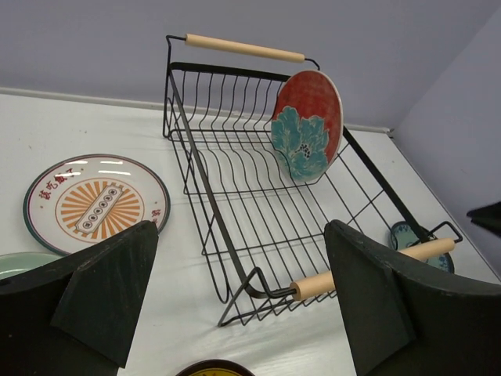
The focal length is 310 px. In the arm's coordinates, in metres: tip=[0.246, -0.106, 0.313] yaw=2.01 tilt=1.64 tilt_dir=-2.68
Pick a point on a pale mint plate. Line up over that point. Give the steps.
Pale mint plate: pixel (19, 262)
Where the gripper would land: (167, 375)
Offset right in the image ≈ -0.200 m
Offset up in the image ≈ 0.105 m
Image right, in the arm's axes = (cos(yaw), sin(yaw)) = (cos(2.01), sin(2.01)) = (-0.425, 0.905)
Image up, in the arm's axes = (-sin(yaw), cos(yaw)) = (-0.905, -0.425)
Move = offset right · image right + offset up · image up = -0.200 · (-0.425, 0.905) + 0.105 · (-0.905, -0.425) = (-0.010, -0.226) m
Goal = tip + move = (0.246, -0.106) + (-0.010, -0.226) = (0.236, -0.332) m
Distance to move = √((-0.010)² + (-0.226)²) = 0.226 m
Lined up to begin with (within 0.02 m)? 0.226 ≥ 0.02, so no
